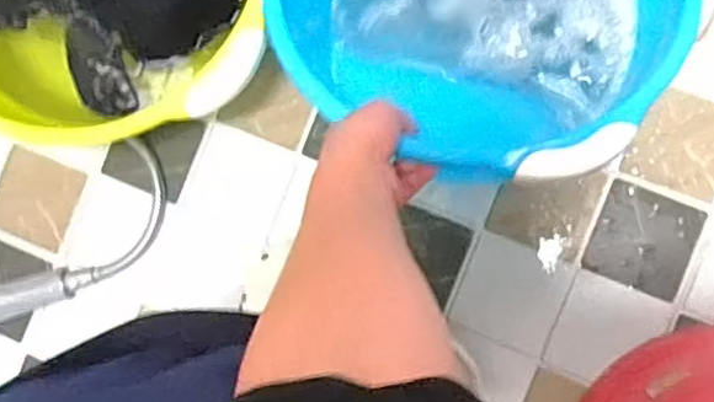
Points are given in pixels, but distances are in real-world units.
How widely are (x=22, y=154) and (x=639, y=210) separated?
647 mm

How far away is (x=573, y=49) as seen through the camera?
0.641 metres

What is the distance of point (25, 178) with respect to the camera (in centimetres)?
79.6

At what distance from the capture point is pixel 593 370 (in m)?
0.703

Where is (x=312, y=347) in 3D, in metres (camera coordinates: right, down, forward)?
(-0.016, 0.055, 0.275)

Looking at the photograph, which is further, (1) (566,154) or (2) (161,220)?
(2) (161,220)

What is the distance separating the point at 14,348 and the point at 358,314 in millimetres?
634

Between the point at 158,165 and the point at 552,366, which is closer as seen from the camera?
the point at 552,366

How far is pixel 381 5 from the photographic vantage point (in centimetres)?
67.5

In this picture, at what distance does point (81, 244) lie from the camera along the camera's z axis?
2.583ft

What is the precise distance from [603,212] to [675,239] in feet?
0.236

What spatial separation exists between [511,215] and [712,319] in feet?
0.703

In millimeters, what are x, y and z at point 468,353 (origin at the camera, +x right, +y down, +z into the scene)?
(108, 146, 699)

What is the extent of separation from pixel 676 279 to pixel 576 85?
220 millimetres

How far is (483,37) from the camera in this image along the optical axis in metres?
0.651

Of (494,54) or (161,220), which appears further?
(161,220)

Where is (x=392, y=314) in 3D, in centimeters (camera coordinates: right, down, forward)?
(1.5, 4.5, 29.4)

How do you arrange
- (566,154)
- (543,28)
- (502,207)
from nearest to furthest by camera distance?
(566,154), (543,28), (502,207)

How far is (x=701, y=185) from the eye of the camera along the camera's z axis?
68.8 centimetres

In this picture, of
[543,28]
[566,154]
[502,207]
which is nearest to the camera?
[566,154]

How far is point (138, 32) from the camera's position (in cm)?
68.4

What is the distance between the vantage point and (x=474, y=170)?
2.298 ft

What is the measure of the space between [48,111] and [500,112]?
43.1cm
